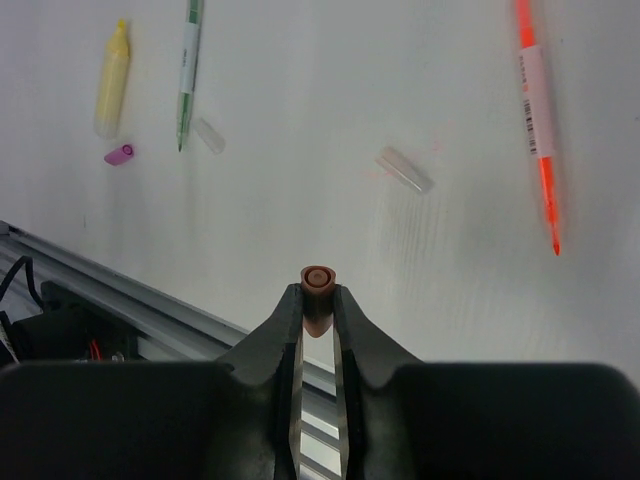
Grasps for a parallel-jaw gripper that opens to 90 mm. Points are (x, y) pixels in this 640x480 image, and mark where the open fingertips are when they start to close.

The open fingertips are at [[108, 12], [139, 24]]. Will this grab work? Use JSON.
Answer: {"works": false, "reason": "off_balance"}

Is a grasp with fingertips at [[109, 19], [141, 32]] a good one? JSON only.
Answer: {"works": false, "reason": "slips"}

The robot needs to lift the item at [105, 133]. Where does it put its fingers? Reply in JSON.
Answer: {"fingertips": [[94, 87], [131, 123]]}

